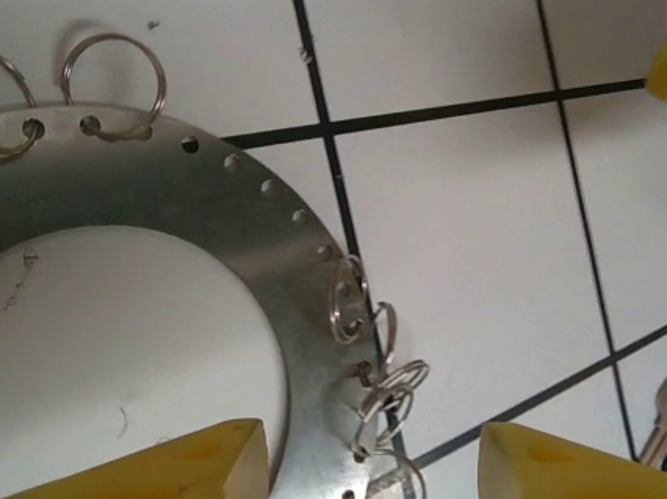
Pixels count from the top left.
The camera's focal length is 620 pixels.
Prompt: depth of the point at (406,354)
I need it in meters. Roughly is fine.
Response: Roughly 0.18 meters from the viewpoint.

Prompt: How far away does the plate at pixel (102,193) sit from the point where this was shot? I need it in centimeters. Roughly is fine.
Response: It's 14 centimeters away.

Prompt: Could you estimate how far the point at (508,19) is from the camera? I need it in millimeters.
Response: Its depth is about 210 millimeters.

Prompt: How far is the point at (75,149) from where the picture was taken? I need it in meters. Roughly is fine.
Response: The point at (75,149) sits about 0.14 meters away.

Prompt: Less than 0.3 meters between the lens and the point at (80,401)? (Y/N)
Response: Y

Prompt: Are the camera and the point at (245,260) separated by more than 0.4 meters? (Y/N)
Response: N

